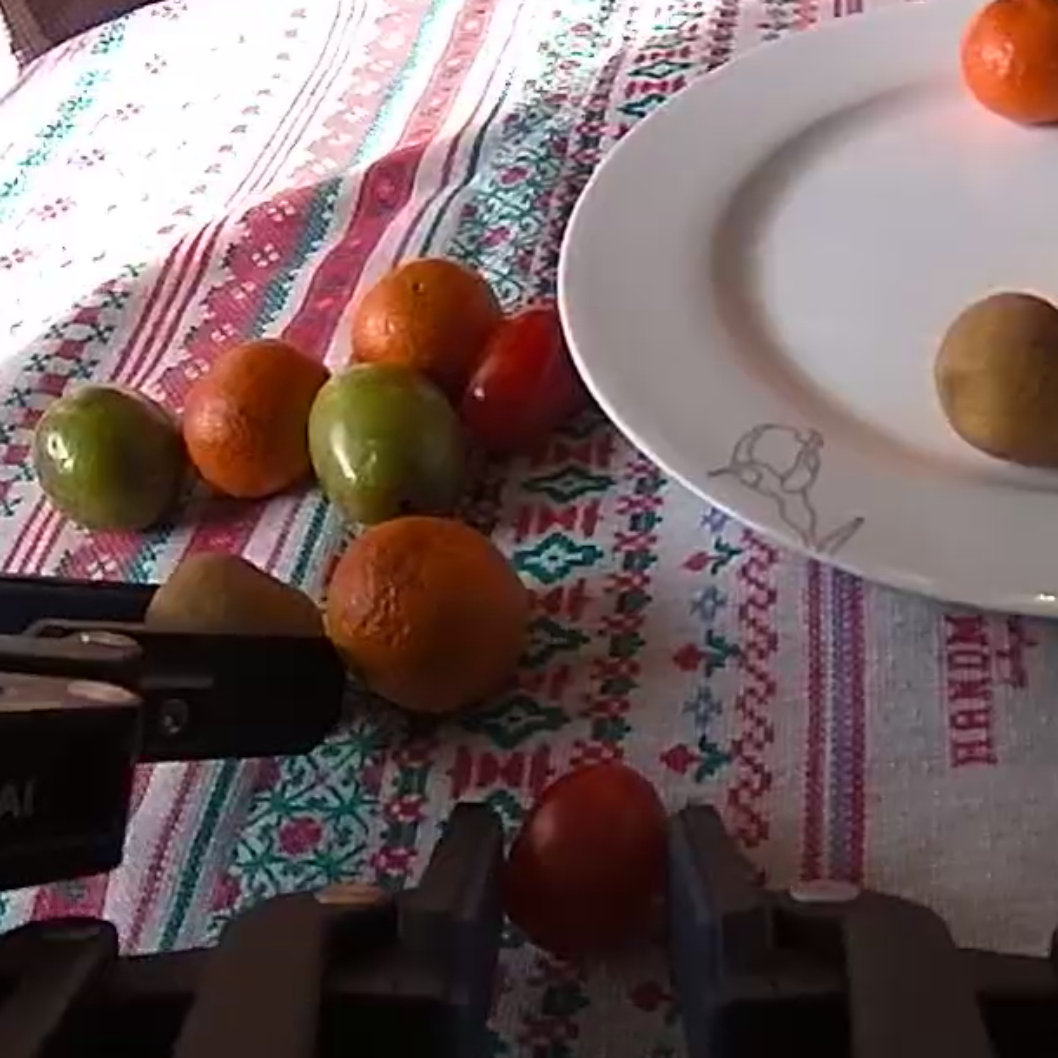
In the picture, is the orange at (421, 614) further left or further right than the white plate at (770, 270)?
Left
Judging by the image, which way, down or up, should the white plate at (770, 270) go to reach the orange at (421, 614)?
Down
Is the orange at (421, 614) narrow enough to fit between fingers with a 0.04m opening? True or false?
True
For the white plate at (770, 270) to end up at the red cherry tomato at (586, 853), does it shift right or left?
Left
If the gripper picked up the white plate at (770, 270), would it bring it closer to the camera or farther from the camera to place it at the red cherry tomato at (586, 853)?
Closer
